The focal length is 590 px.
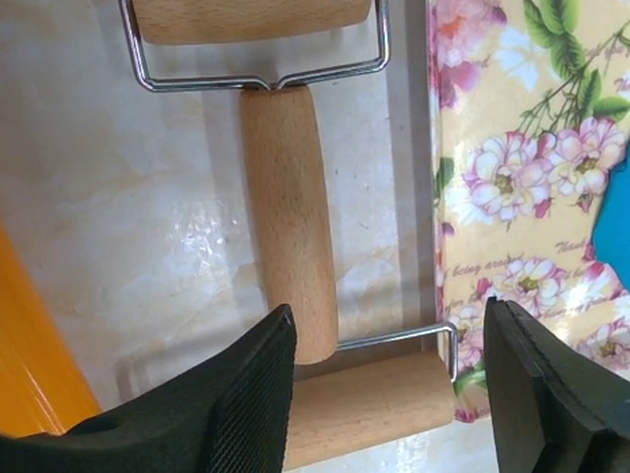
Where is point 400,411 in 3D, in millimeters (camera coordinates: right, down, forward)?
(32, 66, 218)

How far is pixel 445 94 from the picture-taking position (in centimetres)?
20.1

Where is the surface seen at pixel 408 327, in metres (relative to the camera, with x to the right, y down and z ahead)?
(0.039, 0.038, 0.240)

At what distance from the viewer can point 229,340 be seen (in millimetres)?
220

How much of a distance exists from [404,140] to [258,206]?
60 mm

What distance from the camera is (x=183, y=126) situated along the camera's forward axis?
0.186 meters

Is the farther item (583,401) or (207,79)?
(207,79)

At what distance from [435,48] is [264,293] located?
0.341 ft

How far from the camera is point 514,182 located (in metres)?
0.222

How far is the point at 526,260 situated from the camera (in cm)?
24.0

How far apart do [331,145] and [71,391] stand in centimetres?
11.1

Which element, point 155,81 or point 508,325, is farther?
point 155,81

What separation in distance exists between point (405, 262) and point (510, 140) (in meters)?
0.062

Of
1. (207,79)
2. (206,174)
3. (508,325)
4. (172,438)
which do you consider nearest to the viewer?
(172,438)

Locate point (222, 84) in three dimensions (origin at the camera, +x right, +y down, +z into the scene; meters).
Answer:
(-0.026, -0.044, 0.175)

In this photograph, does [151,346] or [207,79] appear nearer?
[207,79]

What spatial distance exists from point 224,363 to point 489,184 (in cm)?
14.8

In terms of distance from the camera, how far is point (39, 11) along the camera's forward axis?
16.5 centimetres

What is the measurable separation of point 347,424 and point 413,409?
26 millimetres

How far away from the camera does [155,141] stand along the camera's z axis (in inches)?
7.32

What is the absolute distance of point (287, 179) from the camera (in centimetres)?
17.5

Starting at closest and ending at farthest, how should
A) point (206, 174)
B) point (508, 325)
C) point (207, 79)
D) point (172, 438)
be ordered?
1. point (172, 438)
2. point (508, 325)
3. point (207, 79)
4. point (206, 174)

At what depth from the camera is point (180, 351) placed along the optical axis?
0.217m
